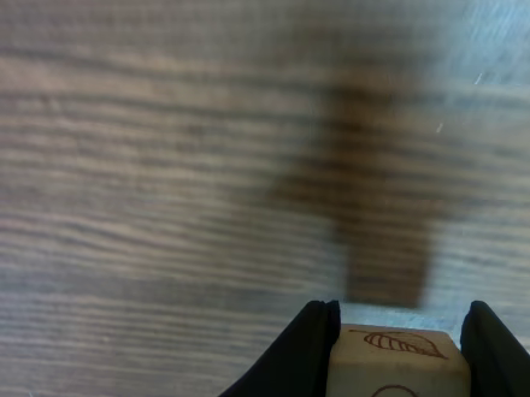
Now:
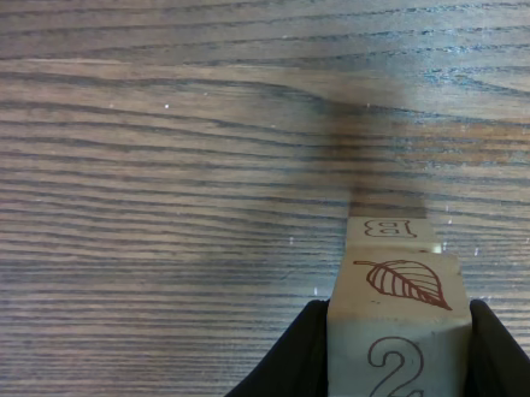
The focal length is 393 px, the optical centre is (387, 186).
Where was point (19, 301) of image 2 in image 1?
[239, 330]
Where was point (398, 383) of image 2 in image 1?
out of view
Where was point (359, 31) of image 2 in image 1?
out of view
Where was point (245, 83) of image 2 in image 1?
out of view
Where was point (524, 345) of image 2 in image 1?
out of view
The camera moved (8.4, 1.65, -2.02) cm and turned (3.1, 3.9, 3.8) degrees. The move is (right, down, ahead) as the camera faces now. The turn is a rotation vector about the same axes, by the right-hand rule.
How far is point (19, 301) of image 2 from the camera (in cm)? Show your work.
Same point in image 1: (239, 330)
Lens distortion: small
Without the rotation = (239, 330) rotated by (-3.1, -3.9, -3.8) degrees = (215, 370)
Shift in x = 215 - 19 = 196 px
Pixels from centre = 215 - 387 = -172 px
Depth = (focal length * move right - pixels from centre * move ahead) / shift = (393 * 8.4 - (-172) * (-2.02)) / 196 = (3301.2 - 347.44) / 196 = 2953.76 / 196 = 15.1 cm
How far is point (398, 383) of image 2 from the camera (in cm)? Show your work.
Same point in image 1: out of view, so can't triangulate
Estimated depth ~ 8.0 cm
